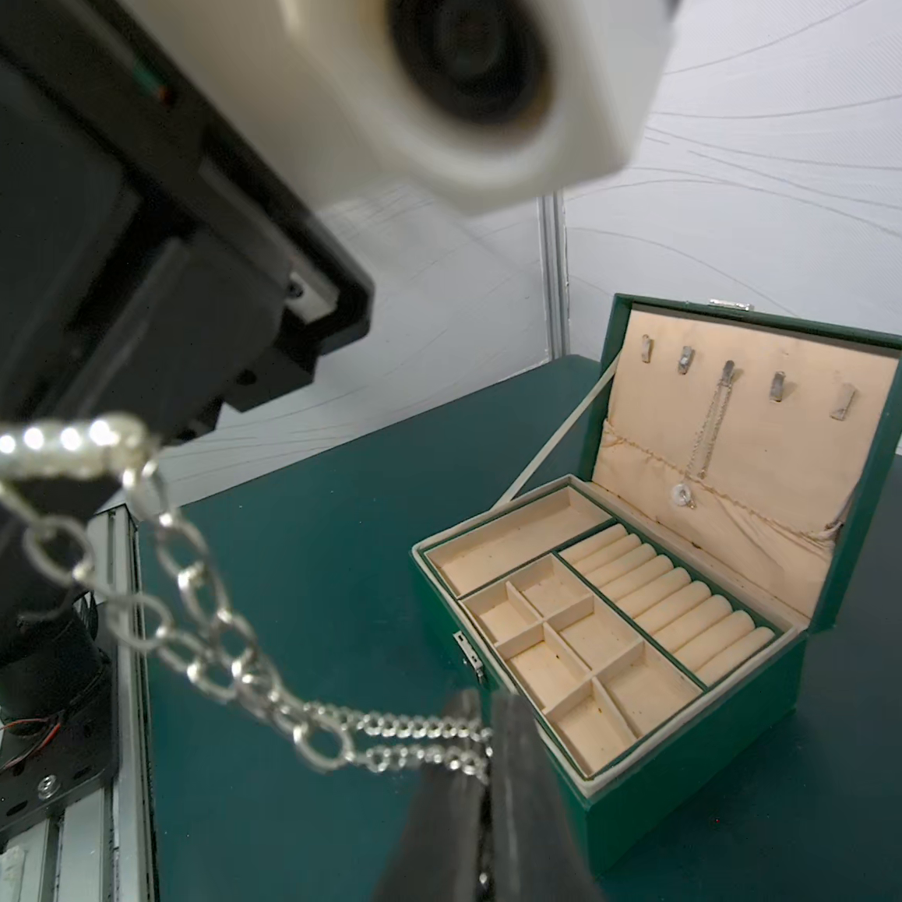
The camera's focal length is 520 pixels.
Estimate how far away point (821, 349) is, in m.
0.330
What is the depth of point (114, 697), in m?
0.399
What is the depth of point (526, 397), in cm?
83.7
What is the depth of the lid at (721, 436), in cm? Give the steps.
Physical size ≈ 21.1 cm
Edge pixels: (604, 396), (880, 490)
Size in the image = √((880 − 604)² + (490 − 396)²) = 292 px
Depth = focal length × physical size / size in the image = 520 × 21.1 / 292 = 37.6 cm
